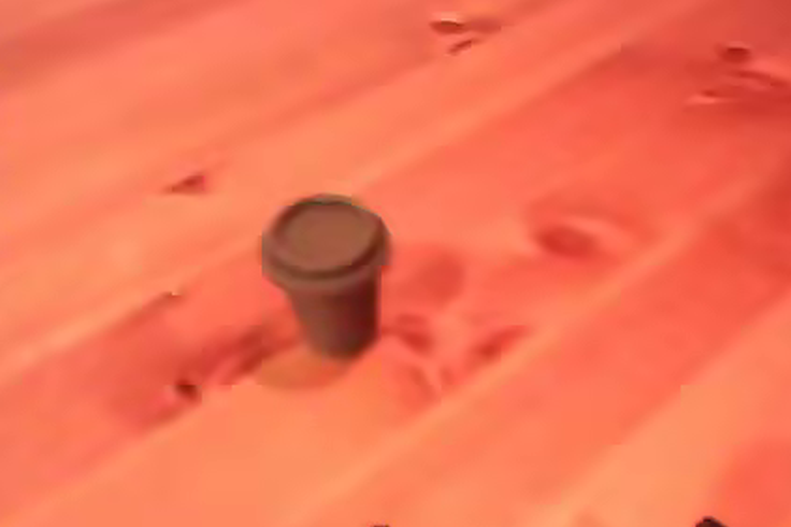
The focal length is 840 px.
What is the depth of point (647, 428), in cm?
24.4
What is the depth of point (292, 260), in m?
0.234
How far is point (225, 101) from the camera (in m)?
0.342
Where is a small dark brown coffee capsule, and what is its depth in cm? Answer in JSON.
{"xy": [326, 271], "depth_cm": 23.2}
